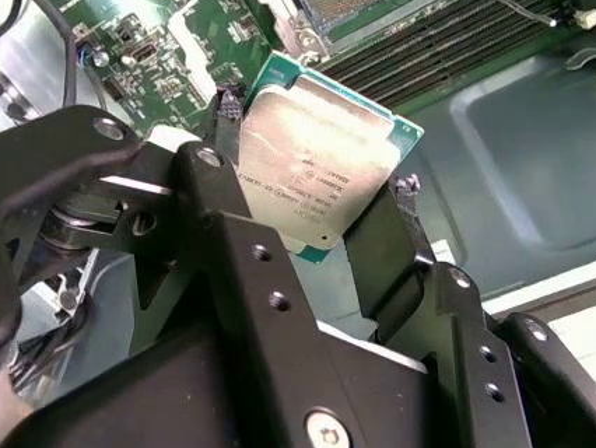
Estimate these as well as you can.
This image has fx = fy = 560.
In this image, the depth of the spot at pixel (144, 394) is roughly 65 mm.
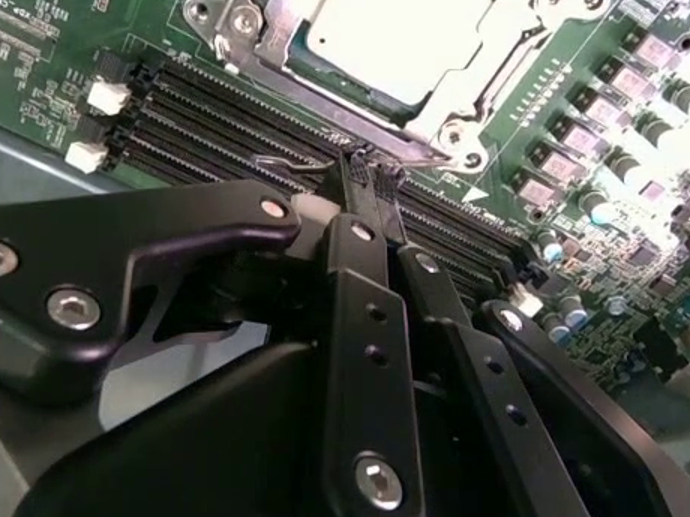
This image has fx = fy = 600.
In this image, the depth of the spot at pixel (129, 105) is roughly 165 mm.
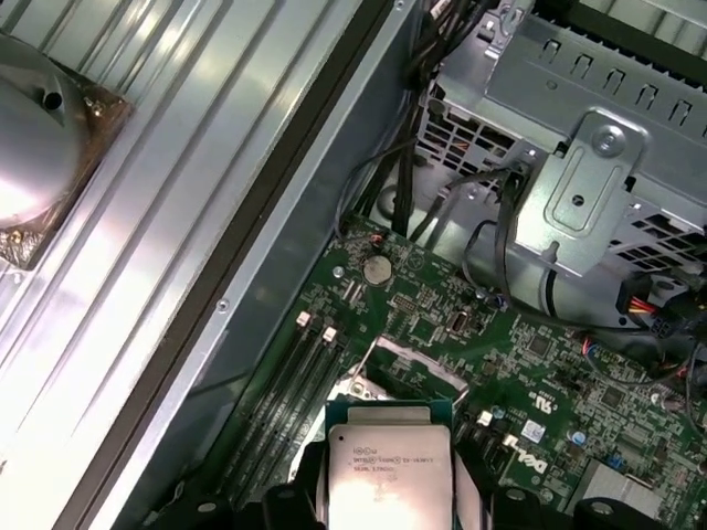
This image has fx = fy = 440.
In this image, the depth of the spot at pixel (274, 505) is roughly 107 mm.
